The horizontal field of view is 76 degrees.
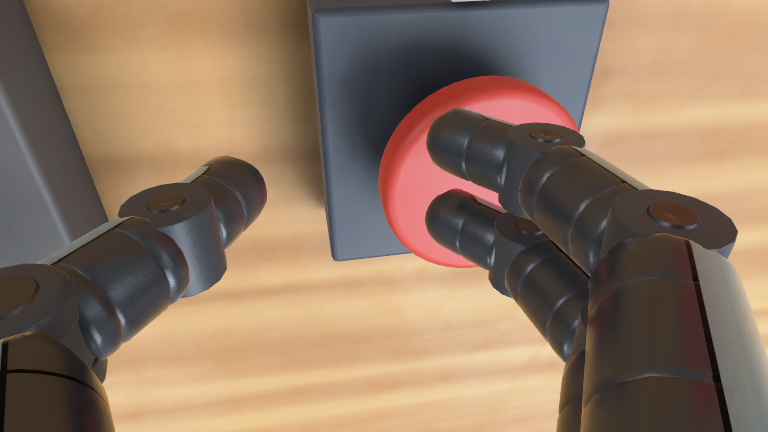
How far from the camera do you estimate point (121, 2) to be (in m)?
0.192

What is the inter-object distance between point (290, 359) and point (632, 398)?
29.4cm

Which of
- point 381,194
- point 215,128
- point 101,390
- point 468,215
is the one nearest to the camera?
point 101,390

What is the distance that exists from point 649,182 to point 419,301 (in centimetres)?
15.5

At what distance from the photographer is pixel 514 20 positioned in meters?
0.178

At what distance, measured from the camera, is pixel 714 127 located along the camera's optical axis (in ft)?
0.907

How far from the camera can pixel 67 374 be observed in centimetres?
6.7

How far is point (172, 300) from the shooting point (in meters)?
0.099

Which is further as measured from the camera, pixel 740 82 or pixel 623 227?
pixel 740 82

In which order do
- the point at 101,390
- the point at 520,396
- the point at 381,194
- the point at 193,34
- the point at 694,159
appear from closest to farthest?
the point at 101,390
the point at 381,194
the point at 193,34
the point at 694,159
the point at 520,396

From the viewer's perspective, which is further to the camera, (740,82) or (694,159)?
(694,159)

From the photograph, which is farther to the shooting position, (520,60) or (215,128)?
(215,128)

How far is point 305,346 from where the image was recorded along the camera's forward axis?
1.039ft

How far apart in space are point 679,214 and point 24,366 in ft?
0.313

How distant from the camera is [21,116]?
175mm

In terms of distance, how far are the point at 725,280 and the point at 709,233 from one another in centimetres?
1.1

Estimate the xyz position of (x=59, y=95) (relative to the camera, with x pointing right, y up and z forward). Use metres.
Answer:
(-0.135, 0.050, 0.205)

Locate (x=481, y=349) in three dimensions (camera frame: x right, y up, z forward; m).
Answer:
(0.069, -0.095, 0.350)

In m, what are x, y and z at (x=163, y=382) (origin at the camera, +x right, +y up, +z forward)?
(-0.140, -0.106, 0.312)

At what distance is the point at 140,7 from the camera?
0.637 feet

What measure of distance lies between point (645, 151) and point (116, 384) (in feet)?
1.133

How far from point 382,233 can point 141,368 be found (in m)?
0.190

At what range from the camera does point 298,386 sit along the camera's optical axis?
337mm
